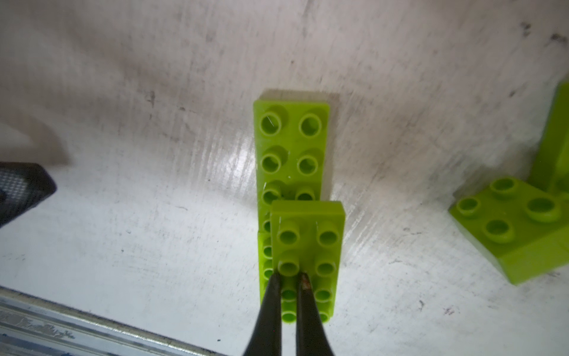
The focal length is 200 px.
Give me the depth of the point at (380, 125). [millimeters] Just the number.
96
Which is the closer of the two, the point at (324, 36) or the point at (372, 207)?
point at (324, 36)
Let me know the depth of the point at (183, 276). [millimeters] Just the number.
138
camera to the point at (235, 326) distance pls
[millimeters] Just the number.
158
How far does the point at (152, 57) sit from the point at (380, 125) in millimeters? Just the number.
107
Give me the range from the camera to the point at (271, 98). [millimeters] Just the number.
92
